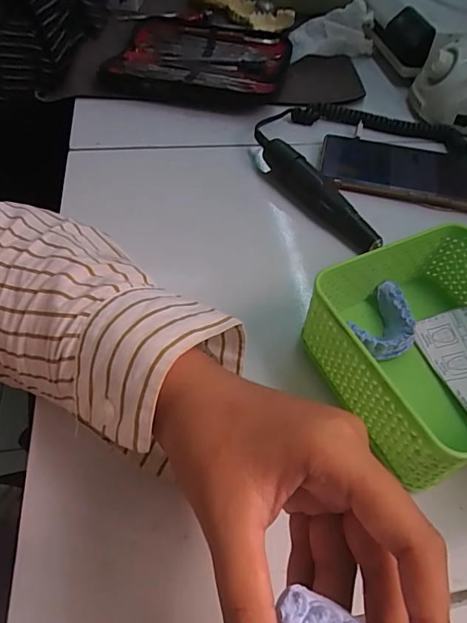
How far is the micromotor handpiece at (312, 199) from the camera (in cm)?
39.3
